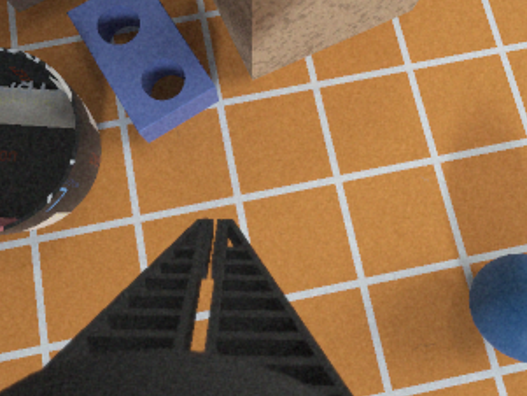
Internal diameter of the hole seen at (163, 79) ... 0.7 inches
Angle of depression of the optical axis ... 83°
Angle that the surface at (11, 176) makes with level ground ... 0°
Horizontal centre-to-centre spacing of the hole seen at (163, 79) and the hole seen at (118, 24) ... 1.3 inches
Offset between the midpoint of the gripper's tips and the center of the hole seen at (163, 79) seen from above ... 2.7 inches
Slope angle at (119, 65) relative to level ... 0°
